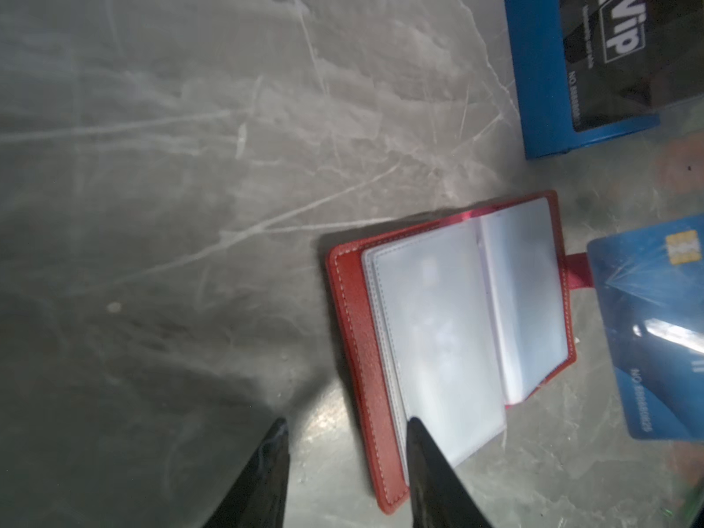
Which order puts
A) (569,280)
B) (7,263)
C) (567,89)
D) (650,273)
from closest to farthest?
(7,263), (650,273), (567,89), (569,280)

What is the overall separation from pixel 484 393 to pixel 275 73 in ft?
0.509

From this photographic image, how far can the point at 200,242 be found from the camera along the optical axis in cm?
9.3

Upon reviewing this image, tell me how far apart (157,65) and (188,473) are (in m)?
0.116

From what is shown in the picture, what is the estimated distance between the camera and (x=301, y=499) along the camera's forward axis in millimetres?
108

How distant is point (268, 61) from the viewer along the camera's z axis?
0.103 m

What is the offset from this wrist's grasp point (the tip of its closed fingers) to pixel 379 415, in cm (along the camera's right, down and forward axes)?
(1.0, 0.5, 2.0)

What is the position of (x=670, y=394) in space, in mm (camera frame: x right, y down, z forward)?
(147, 56, 134)

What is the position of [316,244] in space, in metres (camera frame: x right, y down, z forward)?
(-0.013, -0.007, 0.111)

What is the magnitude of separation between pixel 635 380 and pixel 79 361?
0.729 ft

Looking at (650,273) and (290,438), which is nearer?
(290,438)

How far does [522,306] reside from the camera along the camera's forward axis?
0.153 m

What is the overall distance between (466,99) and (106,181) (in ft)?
0.506

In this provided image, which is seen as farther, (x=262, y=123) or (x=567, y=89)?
(x=567, y=89)

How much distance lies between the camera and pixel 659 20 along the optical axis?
14.1 centimetres

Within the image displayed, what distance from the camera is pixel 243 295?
0.099 metres

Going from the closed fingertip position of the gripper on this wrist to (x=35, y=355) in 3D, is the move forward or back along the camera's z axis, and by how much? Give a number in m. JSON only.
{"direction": "back", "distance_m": 0.020}

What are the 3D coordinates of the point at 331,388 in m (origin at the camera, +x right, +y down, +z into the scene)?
(-0.008, 0.045, 0.114)

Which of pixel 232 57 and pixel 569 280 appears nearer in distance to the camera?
pixel 232 57

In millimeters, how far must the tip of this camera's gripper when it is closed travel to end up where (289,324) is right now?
40

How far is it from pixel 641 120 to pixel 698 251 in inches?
2.82

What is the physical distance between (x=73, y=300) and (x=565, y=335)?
0.231 meters

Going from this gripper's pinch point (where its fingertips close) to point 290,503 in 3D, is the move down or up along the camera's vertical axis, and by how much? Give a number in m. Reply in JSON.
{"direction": "down", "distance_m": 0.030}

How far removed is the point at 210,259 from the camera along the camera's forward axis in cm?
9.4

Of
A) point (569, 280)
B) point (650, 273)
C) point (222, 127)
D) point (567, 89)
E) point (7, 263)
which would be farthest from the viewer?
point (569, 280)

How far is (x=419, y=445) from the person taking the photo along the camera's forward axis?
7.8cm

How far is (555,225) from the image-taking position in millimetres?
180
